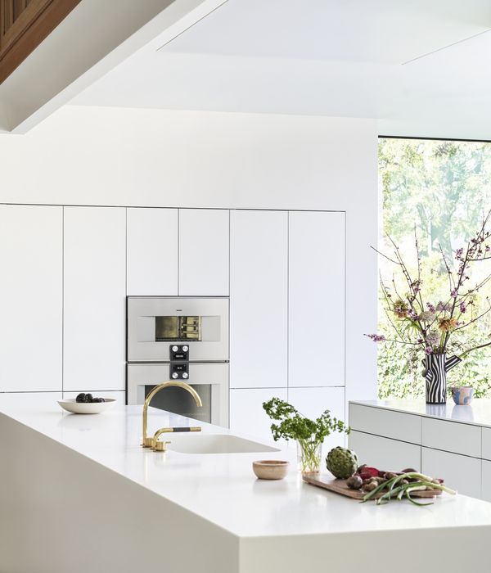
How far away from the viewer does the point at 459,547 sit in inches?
74.0

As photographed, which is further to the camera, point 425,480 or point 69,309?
point 69,309

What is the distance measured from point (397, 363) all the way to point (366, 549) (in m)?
7.49

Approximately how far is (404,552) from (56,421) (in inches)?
88.3

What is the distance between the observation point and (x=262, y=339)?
19.5 ft

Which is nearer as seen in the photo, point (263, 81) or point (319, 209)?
point (263, 81)

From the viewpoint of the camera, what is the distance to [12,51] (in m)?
3.30

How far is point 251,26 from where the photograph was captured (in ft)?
13.3

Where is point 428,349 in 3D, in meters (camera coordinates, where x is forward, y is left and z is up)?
(4.73, -1.00, -0.35)

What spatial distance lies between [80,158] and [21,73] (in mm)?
2151

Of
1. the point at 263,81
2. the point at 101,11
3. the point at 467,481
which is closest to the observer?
the point at 101,11

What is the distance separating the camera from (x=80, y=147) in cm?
568

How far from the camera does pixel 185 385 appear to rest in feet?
10.5

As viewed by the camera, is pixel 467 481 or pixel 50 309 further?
pixel 50 309

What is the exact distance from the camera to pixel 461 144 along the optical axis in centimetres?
920

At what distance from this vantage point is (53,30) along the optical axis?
9.34 feet

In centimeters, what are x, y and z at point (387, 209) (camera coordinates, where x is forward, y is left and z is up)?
(907, -148, 81)

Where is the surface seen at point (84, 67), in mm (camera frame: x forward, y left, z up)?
(3014, 559, 760)

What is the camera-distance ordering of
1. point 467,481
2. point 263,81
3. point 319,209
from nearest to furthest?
point 467,481, point 263,81, point 319,209

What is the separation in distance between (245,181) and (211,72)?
1158 mm

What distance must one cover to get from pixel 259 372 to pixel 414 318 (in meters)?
1.49

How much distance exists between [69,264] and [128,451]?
9.53 ft

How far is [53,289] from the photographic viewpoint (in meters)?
5.60
